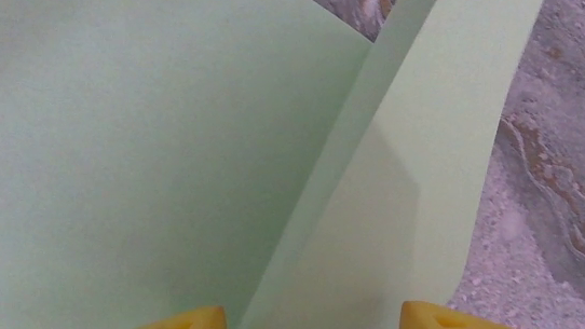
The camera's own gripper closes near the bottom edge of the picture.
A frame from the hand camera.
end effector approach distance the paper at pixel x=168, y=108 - 0.047 m
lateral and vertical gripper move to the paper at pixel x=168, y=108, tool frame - left by 0.041 m, up by 0.035 m
